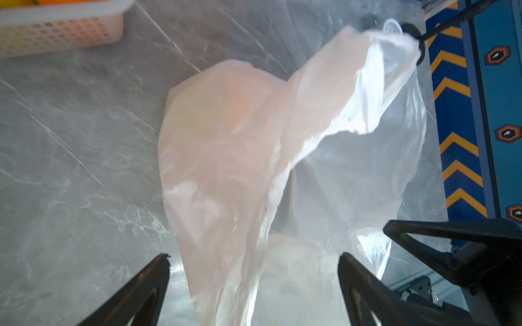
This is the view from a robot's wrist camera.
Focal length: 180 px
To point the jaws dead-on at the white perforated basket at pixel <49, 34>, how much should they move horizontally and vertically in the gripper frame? It's 23.9 centimetres left and 11.5 centimetres up in the gripper's frame.
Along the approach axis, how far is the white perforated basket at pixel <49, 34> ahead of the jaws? Roughly 19.7 centimetres ahead of the tips.
